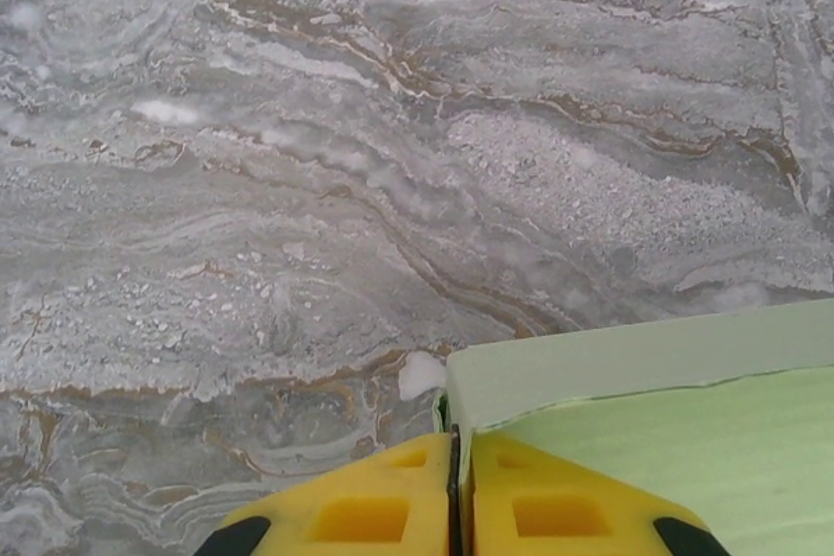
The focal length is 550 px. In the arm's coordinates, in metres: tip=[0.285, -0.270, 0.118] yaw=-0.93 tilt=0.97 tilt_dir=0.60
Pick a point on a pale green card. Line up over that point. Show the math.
Pale green card: at (751, 417)
Where the gripper would land: (460, 464)
Offset right in the image ~ 0.050 m
Offset up in the image ~ 0.007 m
Image right, in the arm's axes = (cos(yaw), sin(yaw)) = (cos(-0.93), sin(-0.93)) = (0.598, -0.802)
Image up, in the arm's axes = (-sin(yaw), cos(yaw)) = (0.802, 0.598)
Move = offset right * image right + offset up * image up = 0.050 * (0.598, -0.802) + 0.007 * (0.802, 0.598) = (0.036, -0.036) m
Target = tip + move = (0.285, -0.270) + (0.036, -0.036) = (0.321, -0.306) m
Length of the move = sqrt(0.036**2 + (-0.036)**2) = 0.051 m
Already lined up (within 0.02 m)? 0.051 >= 0.02, so no
